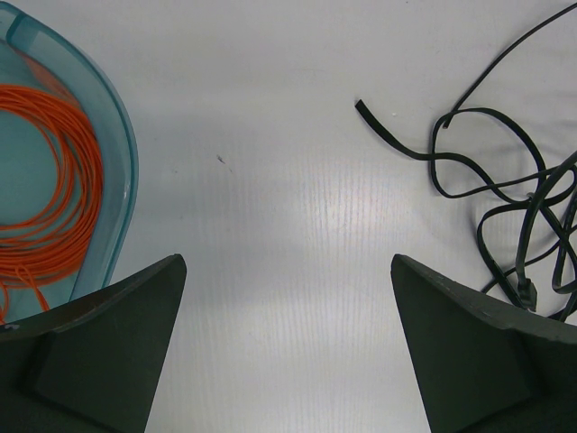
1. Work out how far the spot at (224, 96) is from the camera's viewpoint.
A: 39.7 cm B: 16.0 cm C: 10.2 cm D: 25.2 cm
D
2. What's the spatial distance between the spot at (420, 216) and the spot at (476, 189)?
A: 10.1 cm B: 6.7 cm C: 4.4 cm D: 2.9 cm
C
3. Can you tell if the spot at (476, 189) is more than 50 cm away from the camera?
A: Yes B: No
B
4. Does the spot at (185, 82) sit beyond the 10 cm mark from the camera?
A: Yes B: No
A
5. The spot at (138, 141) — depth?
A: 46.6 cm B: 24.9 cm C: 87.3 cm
B
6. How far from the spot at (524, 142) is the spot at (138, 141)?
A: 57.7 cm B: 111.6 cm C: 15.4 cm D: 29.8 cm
D
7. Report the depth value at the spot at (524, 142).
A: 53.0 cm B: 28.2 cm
B
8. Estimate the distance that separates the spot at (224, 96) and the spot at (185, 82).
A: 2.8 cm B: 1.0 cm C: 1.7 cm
A
